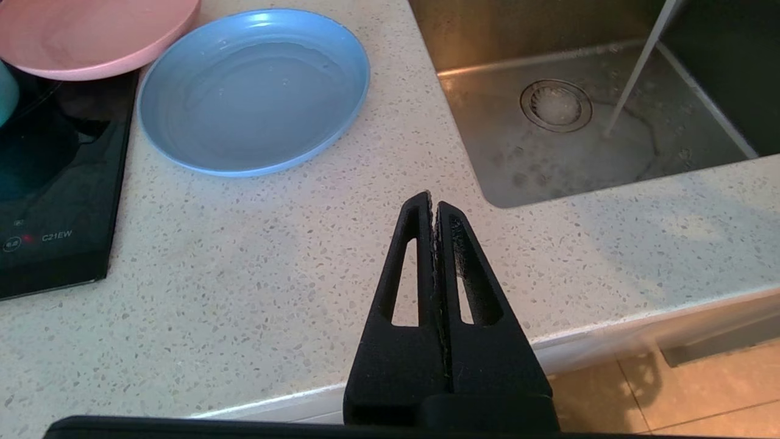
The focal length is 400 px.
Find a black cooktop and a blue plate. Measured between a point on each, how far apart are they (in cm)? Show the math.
Black cooktop: pixel (54, 200), depth: about 33.8 cm
Blue plate: pixel (253, 88), depth: about 38.4 cm
Gap in the image plane: about 19.2 cm
Depth gap = 38.4 - 33.8 = 4.6 cm
Distance = sqrt(gap in the image plane^2 + depth gap^2) = sqrt(19.2^2 + 4.6^2) = 19.7 cm
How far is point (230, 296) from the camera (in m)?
0.292
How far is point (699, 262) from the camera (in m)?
0.285
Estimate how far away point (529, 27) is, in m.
0.662
